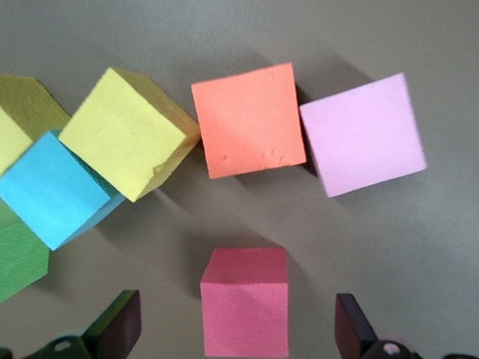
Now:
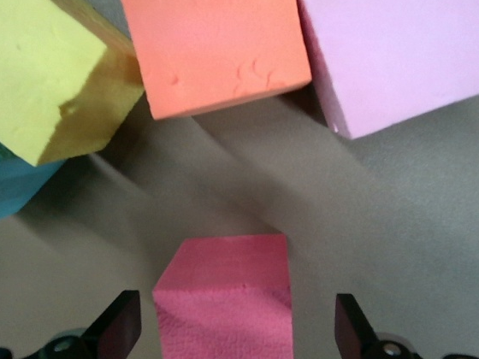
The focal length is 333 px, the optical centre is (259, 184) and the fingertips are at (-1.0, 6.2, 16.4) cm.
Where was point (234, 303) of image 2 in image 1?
[252, 293]
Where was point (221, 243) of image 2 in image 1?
[241, 252]
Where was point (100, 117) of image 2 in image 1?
[169, 169]
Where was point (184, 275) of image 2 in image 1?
[218, 273]
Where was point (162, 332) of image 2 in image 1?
[204, 310]
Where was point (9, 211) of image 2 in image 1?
[94, 224]
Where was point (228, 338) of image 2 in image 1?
[246, 316]
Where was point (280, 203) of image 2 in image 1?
[282, 228]
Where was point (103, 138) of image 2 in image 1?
[165, 179]
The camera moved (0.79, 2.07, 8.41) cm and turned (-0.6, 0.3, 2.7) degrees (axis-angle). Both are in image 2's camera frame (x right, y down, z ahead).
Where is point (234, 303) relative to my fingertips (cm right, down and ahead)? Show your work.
Match in image 1: (252, 293)
Lens distortion: small
Without the rotation = (252, 293) rotated by (0.6, -0.3, -2.7) degrees = (255, 289)
Disparity in x = 255 - 234 = 21 px
Pixels from centre = 255 - 259 = -4 px
Depth = (focal length * move right - pixels from centre * move ahead) / disparity = (333 * 0.79 - (-4) * 8.41) / 21 = (263.07 - (-33.64)) / 21 = 296.71 / 21 = 14.1 cm
Right of the camera = (x - centre x) * depth / focal length = (234 - 259) * 14.1 / 333 = -1.1 cm
Down from the camera = (y - centre y) * depth / focal length = (303 - 184) * 14.1 / 333 = 5.0 cm
Offset = (right, down, depth) - fingertips = (-1.1, 5.0, 14.1) - (-1.0, 6.2, 16.4) = (-0.1, -1.2, -2.3) cm
Between the fingers? maybe
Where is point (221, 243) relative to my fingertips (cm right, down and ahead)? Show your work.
Match in image 1: (241, 252)
Lens distortion: small
Without the rotation = (241, 252) rotated by (0.6, -0.3, -2.7) degrees = (242, 249)
Disparity in x = 242 - 221 = 21 px
Pixels from centre = 242 - 259 = -17 px
Depth = (focal length * move right - pixels from centre * move ahead) / disparity = (333 * 0.79 - (-17) * 8.41) / 21 = (263.07 - (-142.97)) / 21 = 406.04 / 21 = 19.3 cm
Right of the camera = (x - centre x) * depth / focal length = (221 - 259) * 19.3 / 333 = -2.2 cm
Down from the camera = (y - centre y) * depth / focal length = (243 - 184) * 19.3 / 333 = 3.4 cm
Offset = (right, down, depth) - fingertips = (-2.2, 3.4, 19.3) - (-1.0, 6.2, 16.4) = (-1.2, -2.8, 2.9) cm
Between the fingers? no
